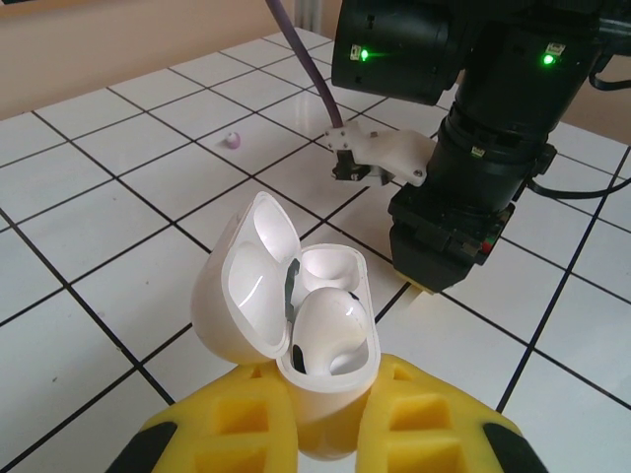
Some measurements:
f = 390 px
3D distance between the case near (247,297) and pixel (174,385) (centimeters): 21
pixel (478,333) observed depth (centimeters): 30
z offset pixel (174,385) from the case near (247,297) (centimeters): 18
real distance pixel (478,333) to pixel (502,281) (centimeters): 6
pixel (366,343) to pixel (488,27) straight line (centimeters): 18
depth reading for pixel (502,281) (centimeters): 33
